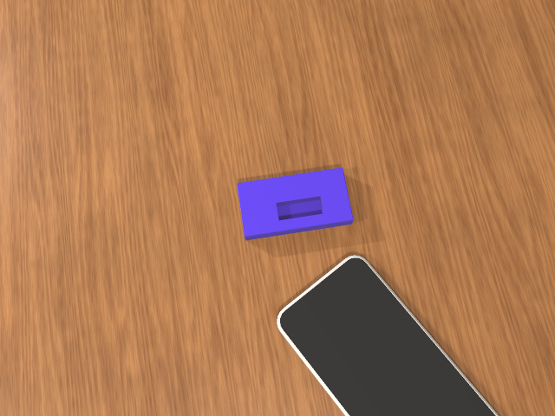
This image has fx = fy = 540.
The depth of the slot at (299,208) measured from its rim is 0.9 cm.
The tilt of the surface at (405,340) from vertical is 90°.
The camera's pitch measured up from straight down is 17°.
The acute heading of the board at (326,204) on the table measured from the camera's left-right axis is 9°.
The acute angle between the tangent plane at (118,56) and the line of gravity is 90°.
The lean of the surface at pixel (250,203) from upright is 90°.
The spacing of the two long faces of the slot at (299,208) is 1.3 cm.
